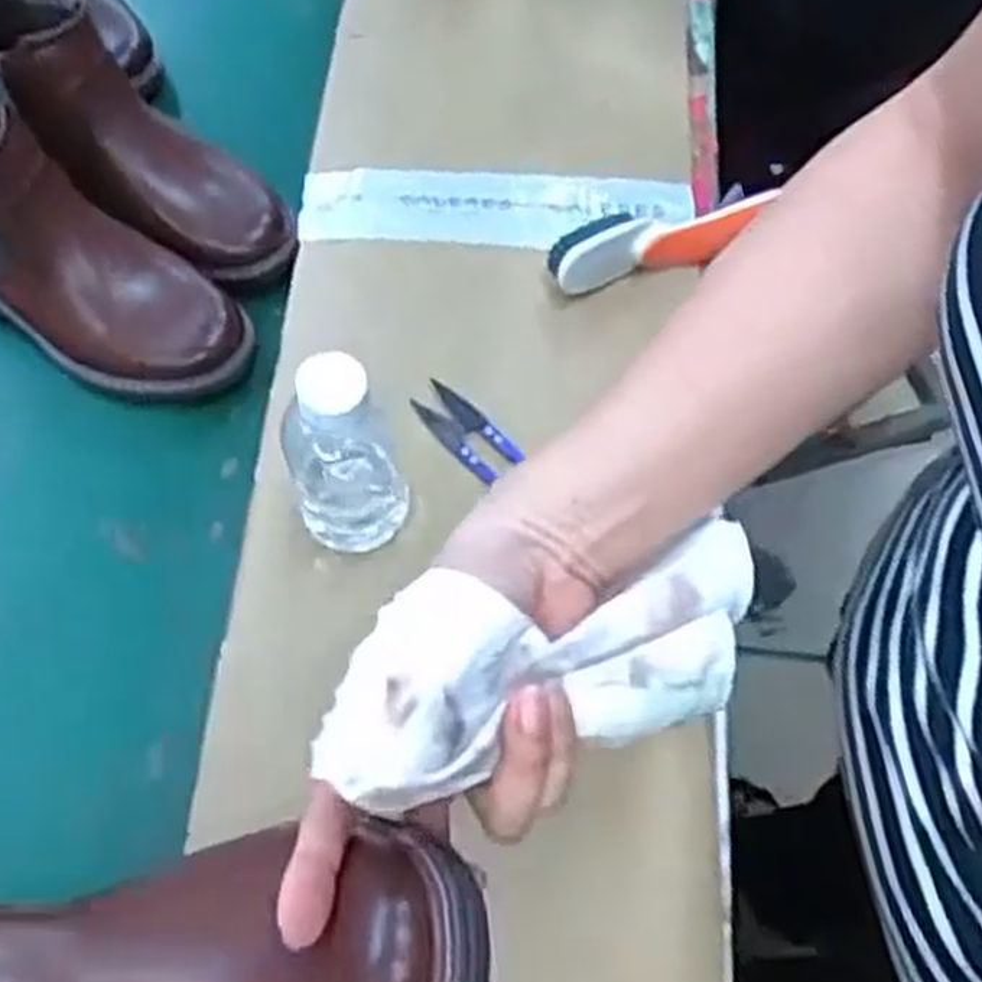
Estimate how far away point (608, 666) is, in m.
0.364
